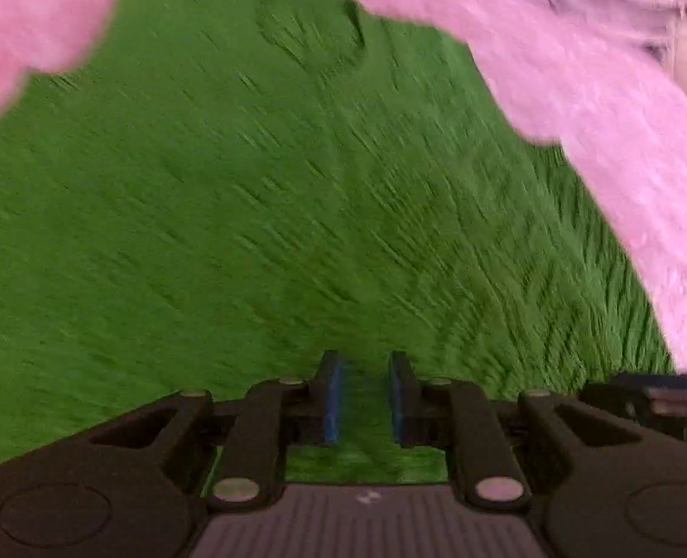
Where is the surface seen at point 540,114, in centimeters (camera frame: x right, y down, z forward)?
(19.8, -16.6, 40.9)

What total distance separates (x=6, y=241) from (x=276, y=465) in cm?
15.5

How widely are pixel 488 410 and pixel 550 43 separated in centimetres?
64.5

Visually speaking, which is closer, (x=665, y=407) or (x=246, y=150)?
(x=665, y=407)

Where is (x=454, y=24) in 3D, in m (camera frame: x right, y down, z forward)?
(0.126, -0.293, 0.455)

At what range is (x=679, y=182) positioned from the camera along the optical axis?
465mm

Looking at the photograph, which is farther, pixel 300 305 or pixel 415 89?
pixel 415 89

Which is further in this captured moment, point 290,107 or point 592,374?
point 290,107

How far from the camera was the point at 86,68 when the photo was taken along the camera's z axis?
8.56 inches

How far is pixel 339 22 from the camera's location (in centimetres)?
34.3

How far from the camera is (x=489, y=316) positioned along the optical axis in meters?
0.214

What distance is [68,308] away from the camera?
0.147m

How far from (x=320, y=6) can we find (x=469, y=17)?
0.238 m

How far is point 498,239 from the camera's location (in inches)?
9.78

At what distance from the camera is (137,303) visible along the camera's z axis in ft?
0.522

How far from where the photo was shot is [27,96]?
0.628 feet

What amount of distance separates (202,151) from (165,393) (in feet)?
0.394

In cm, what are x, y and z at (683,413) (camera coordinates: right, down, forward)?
(14.6, 6.0, 15.1)

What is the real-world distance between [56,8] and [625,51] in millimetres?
964

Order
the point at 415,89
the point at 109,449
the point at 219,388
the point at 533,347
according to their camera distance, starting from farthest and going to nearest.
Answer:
1. the point at 415,89
2. the point at 533,347
3. the point at 219,388
4. the point at 109,449

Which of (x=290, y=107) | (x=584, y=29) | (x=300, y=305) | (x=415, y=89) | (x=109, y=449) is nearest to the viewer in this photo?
(x=109, y=449)

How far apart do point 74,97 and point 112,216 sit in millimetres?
91

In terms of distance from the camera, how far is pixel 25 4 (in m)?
0.258
